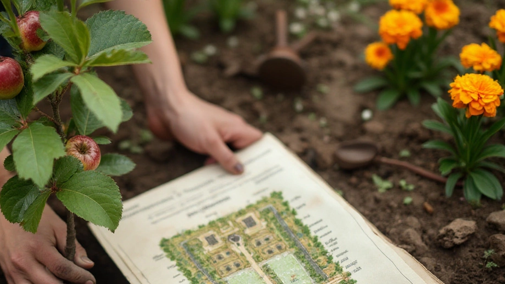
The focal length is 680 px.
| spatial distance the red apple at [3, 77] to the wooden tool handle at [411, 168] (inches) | 21.5 |
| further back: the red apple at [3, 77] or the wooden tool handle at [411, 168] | wooden tool handle |
